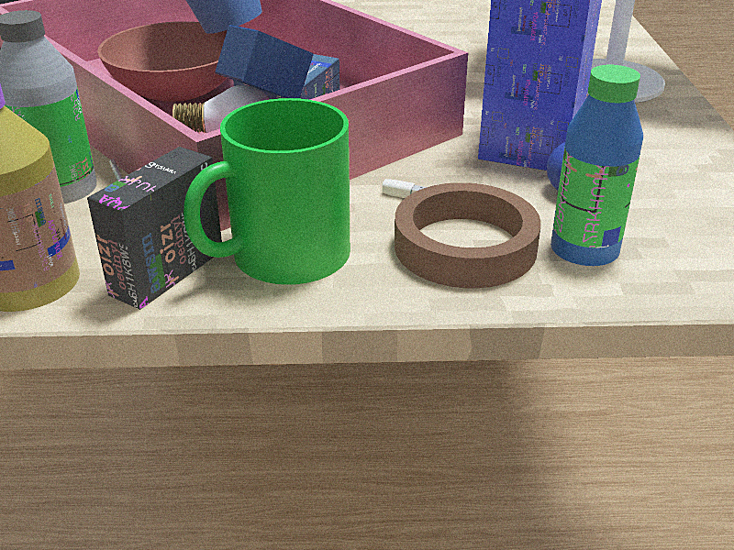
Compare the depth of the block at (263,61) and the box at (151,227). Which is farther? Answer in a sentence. The block, it's more distant.
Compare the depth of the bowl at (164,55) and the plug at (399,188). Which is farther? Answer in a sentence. The bowl, it's more distant.
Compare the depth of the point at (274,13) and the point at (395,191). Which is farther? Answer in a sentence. The point at (274,13), it's more distant.
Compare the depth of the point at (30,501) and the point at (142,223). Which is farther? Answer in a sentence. The point at (30,501), it's more distant.
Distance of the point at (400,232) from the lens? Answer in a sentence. That's 575 millimetres.
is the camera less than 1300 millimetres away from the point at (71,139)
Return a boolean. True
